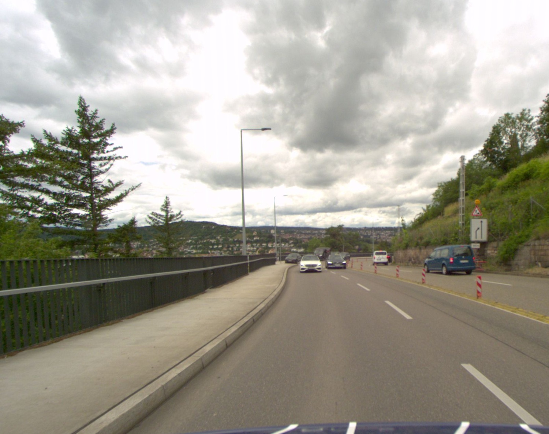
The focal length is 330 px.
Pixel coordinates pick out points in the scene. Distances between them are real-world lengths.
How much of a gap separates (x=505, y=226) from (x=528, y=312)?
13756 mm

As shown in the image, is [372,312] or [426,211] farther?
[426,211]

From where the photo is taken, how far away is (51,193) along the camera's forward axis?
19679 millimetres

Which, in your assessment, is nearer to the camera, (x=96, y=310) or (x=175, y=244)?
(x=96, y=310)

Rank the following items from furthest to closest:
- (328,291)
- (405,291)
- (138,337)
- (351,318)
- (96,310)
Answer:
1. (328,291)
2. (405,291)
3. (351,318)
4. (96,310)
5. (138,337)

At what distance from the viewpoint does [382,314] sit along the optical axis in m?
8.41

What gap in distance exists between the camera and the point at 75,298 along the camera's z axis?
6.70 metres

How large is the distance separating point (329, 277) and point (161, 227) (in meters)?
13.1

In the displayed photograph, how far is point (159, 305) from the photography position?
951cm

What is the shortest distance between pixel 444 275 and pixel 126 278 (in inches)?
729

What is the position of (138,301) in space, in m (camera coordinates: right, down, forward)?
(-3.01, 2.01, 8.56)

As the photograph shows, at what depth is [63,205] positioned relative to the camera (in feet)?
67.0

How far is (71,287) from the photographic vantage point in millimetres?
6668

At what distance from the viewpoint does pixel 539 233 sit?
14.7 m

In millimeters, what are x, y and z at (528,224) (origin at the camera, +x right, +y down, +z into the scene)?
(15309, 295, 17291)

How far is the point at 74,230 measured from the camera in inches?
806

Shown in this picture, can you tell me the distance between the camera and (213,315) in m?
8.77

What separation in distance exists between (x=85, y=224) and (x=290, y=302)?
14.2 meters

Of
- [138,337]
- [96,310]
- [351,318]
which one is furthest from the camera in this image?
[351,318]

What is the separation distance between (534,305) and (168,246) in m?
23.7

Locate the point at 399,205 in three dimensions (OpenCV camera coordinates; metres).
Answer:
(20.15, -2.02, 50.73)

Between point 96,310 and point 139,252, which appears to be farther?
point 139,252

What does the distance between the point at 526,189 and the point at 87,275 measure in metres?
26.8
